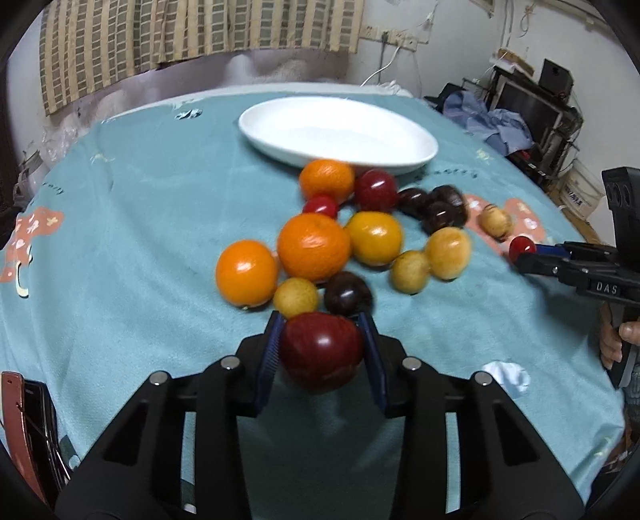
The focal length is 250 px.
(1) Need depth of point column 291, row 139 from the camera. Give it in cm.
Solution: 28.6 centimetres
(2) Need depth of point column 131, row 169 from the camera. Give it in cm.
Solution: 22.6 centimetres
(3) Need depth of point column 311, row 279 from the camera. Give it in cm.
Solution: 14.4 centimetres
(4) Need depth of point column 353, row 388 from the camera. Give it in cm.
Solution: 11.5 centimetres
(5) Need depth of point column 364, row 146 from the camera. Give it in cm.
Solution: 29.7 centimetres
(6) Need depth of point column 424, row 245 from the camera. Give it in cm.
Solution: 18.8 centimetres
